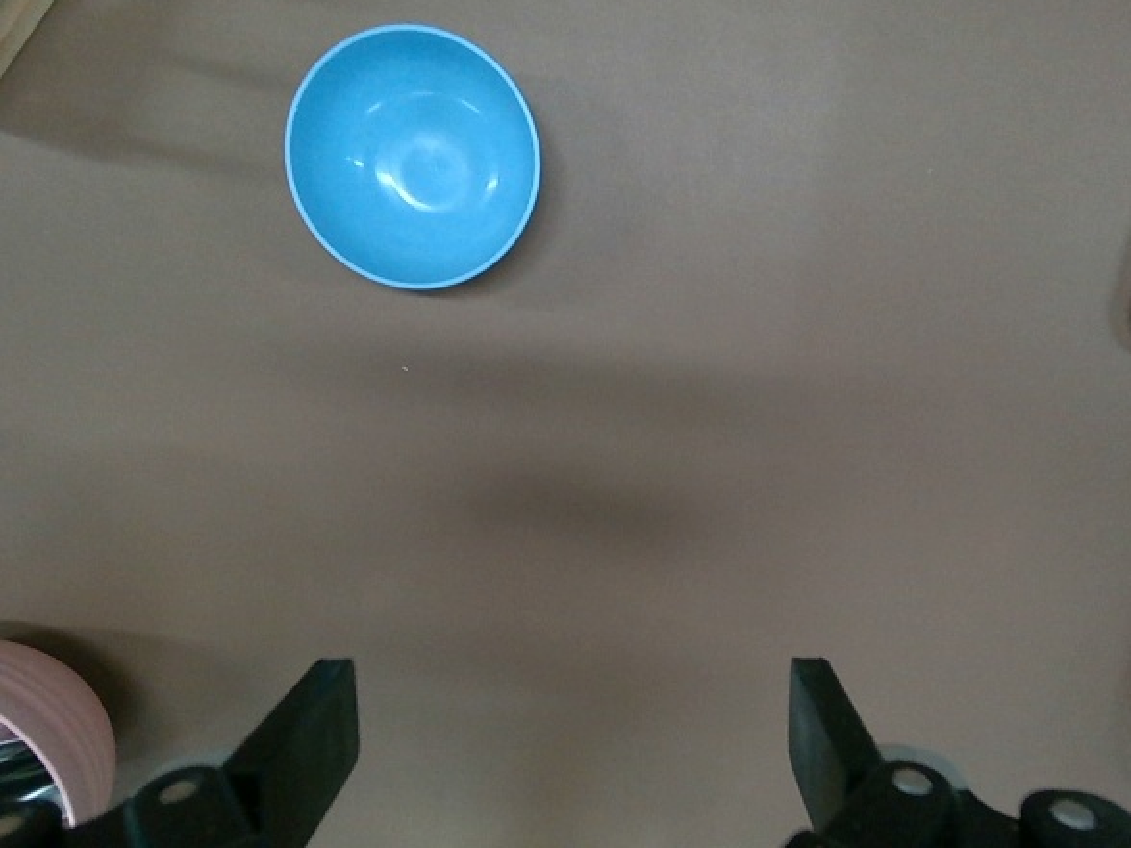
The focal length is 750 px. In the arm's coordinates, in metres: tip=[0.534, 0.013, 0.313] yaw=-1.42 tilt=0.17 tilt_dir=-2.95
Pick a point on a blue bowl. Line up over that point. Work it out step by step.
Blue bowl: at (412, 137)
Spot straight below the gripper: (601, 366)
Gap right in the picture ≈ -0.104 m
Gap up in the picture ≈ 0.138 m
Picture right, in the arm's axes = (cos(yaw), sin(yaw)) = (cos(-1.42), sin(-1.42)) = (0.150, -0.989)
Picture up, in the arm's axes = (-sin(yaw), cos(yaw)) = (0.989, 0.150)
Move = gap right × picture right + gap up × picture up = -0.104 × (0.150, -0.989) + 0.138 × (0.989, 0.150) = (0.121, 0.124) m
New position = tip + move = (0.534, 0.013) + (0.121, 0.124) = (0.655, 0.137) m
Length of the move = √(0.121² + 0.124²) = 0.173 m
Lined up before moving (within 0.02 m)? 0.173 ≥ 0.02, so no
